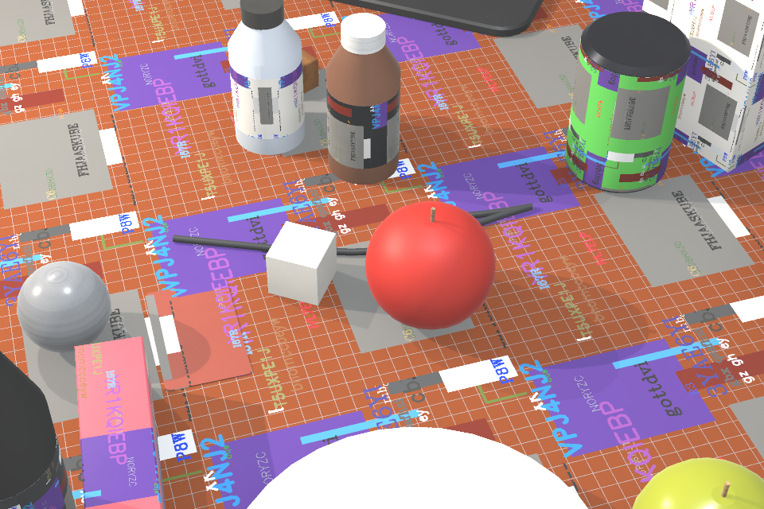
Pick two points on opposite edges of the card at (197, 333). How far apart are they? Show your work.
Physical span ≈ 5.4 cm
Endpoints: (155, 343), (238, 325)
Span in the image = sqrt((238 - 155)^2 + (343 - 325)^2) = 85 px
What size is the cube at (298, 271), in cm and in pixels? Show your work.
Physical span ≈ 4.8 cm
Endpoints: (292, 298), (310, 227)
Span in the image = sqrt((310 - 292)^2 + (298 - 227)^2) = 73 px
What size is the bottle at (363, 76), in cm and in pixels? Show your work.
Physical span ≈ 12.5 cm
Endpoints: (363, 13), (363, 184)
Span in the image = 184 - 13 = 171 px
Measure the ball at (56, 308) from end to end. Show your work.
Physical span ≈ 5.6 cm
Endpoints: (20, 325), (106, 287)
Span in the image = sqrt((106 - 20)^2 + (325 - 287)^2) = 94 px
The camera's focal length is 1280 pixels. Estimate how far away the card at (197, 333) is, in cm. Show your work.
Depth = focal length * physical span / span in the image = 1280 * 5.4 / 85 = 81.3 cm
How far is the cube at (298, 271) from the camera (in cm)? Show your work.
Depth = focal length * physical span / span in the image = 1280 * 4.8 / 73 = 84.2 cm
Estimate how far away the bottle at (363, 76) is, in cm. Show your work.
Depth = focal length * physical span / span in the image = 1280 * 12.5 / 171 = 93.6 cm
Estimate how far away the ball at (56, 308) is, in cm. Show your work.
Depth = focal length * physical span / span in the image = 1280 * 5.6 / 94 = 76.3 cm
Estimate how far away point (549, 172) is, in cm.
93.3
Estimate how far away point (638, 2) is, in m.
1.094
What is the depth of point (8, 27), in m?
1.060
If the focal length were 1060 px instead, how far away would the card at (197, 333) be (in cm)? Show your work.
Depth = focal length * physical span / span in the image = 1060 * 5.4 / 85 = 67.3 cm
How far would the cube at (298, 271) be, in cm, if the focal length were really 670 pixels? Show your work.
Depth = focal length * physical span / span in the image = 670 * 4.8 / 73 = 44.1 cm
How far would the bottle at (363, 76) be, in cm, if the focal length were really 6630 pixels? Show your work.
Depth = focal length * physical span / span in the image = 6630 * 12.5 / 171 = 484.6 cm
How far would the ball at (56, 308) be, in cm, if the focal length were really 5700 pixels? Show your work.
Depth = focal length * physical span / span in the image = 5700 * 5.6 / 94 = 339.6 cm
